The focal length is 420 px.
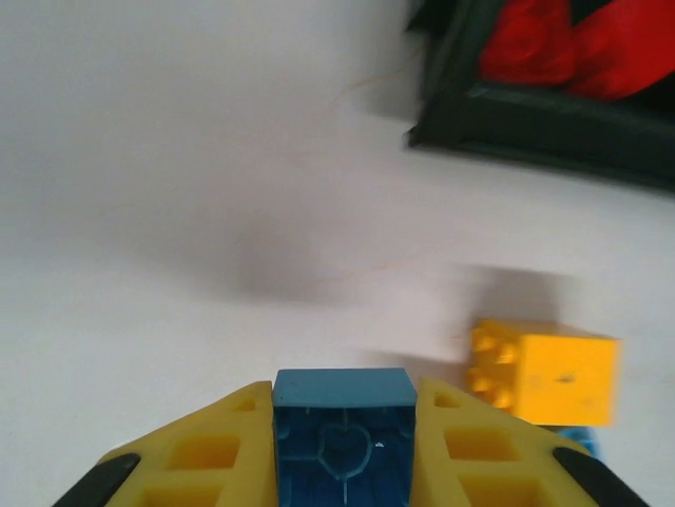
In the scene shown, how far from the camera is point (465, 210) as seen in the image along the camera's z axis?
170 millimetres

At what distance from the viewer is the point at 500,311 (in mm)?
174

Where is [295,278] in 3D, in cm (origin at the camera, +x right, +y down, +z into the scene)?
(-1.6, 1.0, 15.9)

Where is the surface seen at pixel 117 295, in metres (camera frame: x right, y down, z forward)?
(-0.080, 0.015, 0.149)

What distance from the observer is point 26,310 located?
0.474 ft

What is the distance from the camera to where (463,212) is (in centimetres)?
17.0

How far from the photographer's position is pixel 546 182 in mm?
176

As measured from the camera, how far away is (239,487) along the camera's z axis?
0.056 metres

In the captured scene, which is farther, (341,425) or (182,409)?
(182,409)

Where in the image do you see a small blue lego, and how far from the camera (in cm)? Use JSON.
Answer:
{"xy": [343, 433], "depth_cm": 7.8}

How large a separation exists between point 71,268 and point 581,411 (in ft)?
0.617

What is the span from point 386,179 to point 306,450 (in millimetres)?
112

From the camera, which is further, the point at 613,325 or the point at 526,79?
the point at 613,325

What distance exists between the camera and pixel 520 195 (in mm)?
174

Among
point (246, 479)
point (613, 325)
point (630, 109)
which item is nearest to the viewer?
point (246, 479)

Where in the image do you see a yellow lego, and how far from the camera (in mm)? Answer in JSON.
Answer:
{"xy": [544, 370], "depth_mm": 143}

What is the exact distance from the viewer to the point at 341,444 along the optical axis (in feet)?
0.255

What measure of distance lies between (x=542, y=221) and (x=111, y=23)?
0.184 m

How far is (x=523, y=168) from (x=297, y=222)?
0.098 metres
